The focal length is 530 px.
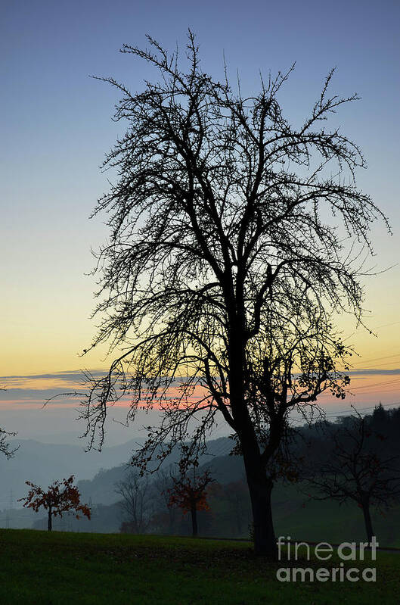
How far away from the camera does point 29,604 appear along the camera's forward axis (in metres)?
10.8

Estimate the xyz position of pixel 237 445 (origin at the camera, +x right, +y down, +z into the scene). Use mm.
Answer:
(1218, 4698, 17312)

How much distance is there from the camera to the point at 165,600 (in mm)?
11539

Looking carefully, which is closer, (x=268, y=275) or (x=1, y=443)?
(x=268, y=275)

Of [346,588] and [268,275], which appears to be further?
[268,275]

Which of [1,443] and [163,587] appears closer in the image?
[163,587]

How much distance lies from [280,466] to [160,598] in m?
6.50

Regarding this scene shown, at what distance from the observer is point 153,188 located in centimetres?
1576

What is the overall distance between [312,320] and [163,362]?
460 centimetres

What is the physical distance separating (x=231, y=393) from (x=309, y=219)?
5890 mm

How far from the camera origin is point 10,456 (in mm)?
33781

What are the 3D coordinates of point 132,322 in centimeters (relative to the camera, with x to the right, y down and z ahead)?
(-194, 57, 1516)

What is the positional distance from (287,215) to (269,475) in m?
8.36

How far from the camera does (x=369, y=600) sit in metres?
12.7

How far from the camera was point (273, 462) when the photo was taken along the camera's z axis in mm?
17312

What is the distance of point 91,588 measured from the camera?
12156 millimetres

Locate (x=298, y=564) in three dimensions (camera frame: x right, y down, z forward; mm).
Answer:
(2944, 7837, 15773)

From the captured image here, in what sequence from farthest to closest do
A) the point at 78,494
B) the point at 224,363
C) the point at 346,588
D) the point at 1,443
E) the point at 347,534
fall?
1. the point at 347,534
2. the point at 78,494
3. the point at 1,443
4. the point at 224,363
5. the point at 346,588

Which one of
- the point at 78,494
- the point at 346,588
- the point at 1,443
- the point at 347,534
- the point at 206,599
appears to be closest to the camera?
the point at 206,599

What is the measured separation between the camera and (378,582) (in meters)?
14.9

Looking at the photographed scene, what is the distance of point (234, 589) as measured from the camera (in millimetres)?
12617

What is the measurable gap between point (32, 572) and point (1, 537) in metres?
8.21

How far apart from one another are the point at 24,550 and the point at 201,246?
445 inches
